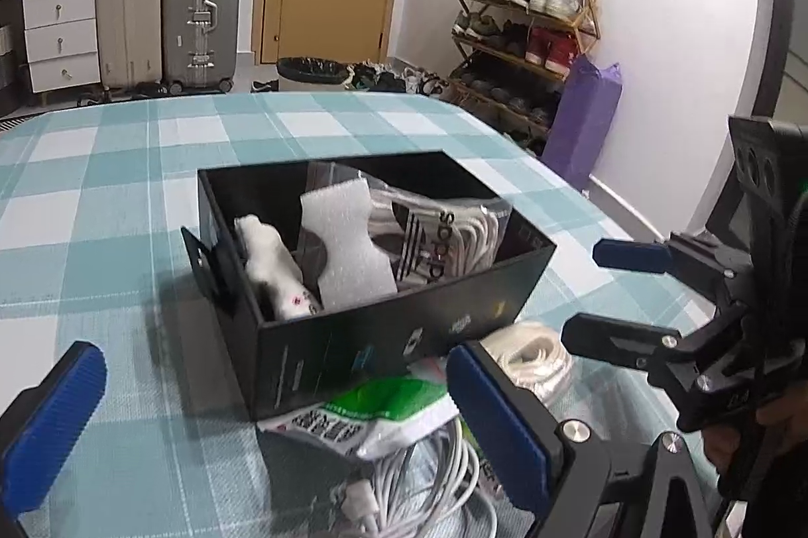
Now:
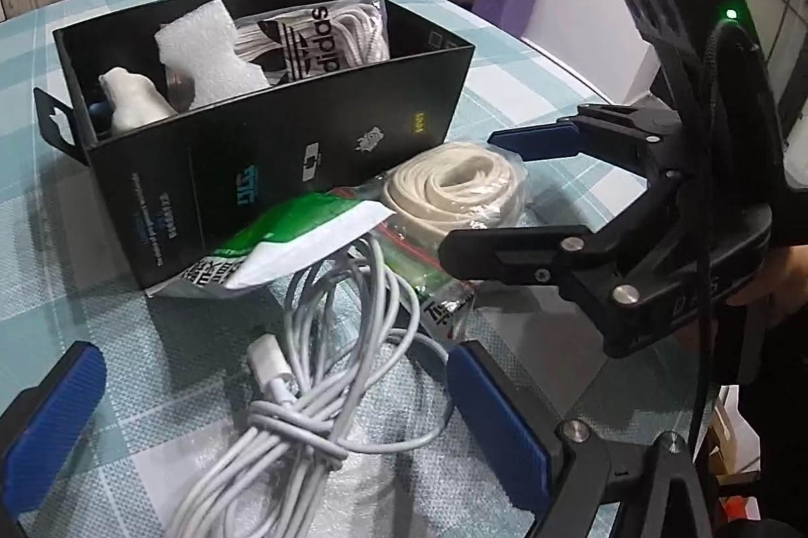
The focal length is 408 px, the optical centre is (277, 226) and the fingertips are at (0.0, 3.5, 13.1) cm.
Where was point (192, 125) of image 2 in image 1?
[338, 318]
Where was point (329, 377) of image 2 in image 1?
[405, 515]
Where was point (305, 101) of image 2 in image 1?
[429, 304]
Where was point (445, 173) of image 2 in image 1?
[514, 353]
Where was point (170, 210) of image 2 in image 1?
[300, 372]
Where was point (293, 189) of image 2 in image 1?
[394, 359]
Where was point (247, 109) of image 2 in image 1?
[379, 309]
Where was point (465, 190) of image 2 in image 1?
[528, 370]
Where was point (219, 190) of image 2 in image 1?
[340, 359]
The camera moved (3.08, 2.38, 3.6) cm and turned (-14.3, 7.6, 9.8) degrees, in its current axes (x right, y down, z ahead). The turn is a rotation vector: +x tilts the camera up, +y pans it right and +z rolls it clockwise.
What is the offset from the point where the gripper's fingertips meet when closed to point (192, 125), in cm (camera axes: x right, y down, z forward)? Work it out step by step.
In image 1: (338, 318)
Lens distortion: small
Corrected for the turn = (338, 318) rotated by (14.3, -7.6, -9.8) degrees = (288, 208)
Parallax in x = 288 − 192 = 96 px
Pixels from centre = 288 − 277 = 11 px
Depth = (focal length × move right − pixels from centre × move ahead) / parallax = (408 × 3.08 − 11 × 3.6) / 96 = (1256.64 − 39.6) / 96 = 1217.04 / 96 = 12.7 cm
Right of the camera ≈ -2.7 cm
Down from the camera ≈ -3.3 cm
Offset = (right, down, depth) − fingertips = (-2.7, -3.3, 12.7) − (0.0, 3.5, 13.1) = (-2.7, -6.8, -0.4) cm
Between the fingers? no
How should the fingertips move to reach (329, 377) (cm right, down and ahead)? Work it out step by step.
In image 1: (405, 515)
Lens distortion: too large to triangulate
Depth ≈ 10.7 cm
Right of the camera ≈ 1.5 cm
Down from the camera ≈ 4.2 cm
Offset = (right, down, depth) − fingertips = (1.5, 4.2, 10.7) − (0.0, 3.5, 13.1) = (1.5, 0.7, -2.4) cm
Between the fingers? yes
